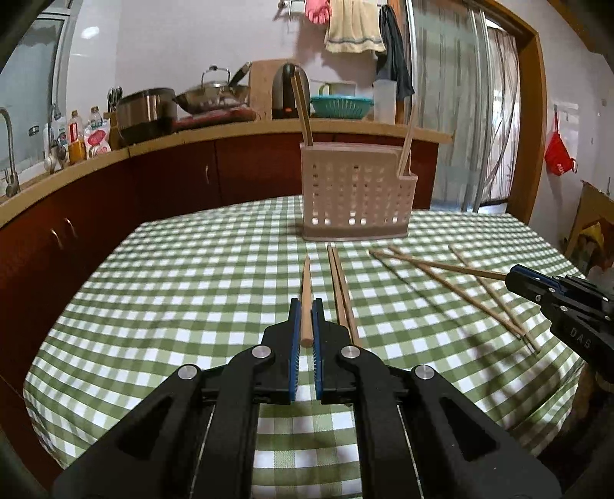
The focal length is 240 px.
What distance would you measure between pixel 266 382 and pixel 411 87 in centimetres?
139.7

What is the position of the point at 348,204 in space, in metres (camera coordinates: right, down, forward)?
(0.063, -0.065, 0.346)

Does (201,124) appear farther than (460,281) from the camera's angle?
Yes

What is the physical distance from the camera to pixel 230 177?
0.711 m

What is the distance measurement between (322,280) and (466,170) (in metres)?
1.793

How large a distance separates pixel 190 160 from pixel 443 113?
1626 millimetres

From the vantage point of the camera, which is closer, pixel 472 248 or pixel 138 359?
pixel 138 359

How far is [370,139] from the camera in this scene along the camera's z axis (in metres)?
0.658

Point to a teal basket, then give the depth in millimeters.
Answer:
(342,105), 847 millimeters

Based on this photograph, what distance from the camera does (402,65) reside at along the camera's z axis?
0.867 m

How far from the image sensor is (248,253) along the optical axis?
13.60 inches

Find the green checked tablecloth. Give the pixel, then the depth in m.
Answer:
(192, 268), 0.312 m

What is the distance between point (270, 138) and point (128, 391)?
0.694m

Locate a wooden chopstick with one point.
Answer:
(306, 292)

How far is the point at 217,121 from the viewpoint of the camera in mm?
708

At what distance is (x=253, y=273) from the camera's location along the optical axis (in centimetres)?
30.5

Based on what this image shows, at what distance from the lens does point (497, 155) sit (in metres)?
1.391

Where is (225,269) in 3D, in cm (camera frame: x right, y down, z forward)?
(-11.1, 2.9, 31.1)

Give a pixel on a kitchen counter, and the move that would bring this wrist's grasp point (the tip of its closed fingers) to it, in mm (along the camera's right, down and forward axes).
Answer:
(230, 130), offset (-227, -386, 493)

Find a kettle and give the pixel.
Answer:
(288, 92)

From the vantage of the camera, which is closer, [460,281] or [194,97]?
[460,281]

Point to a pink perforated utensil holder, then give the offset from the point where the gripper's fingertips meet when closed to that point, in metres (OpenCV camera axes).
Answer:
(357, 197), offset (0.076, -0.109, 0.211)

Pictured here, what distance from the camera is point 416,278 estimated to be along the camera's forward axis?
0.289 meters
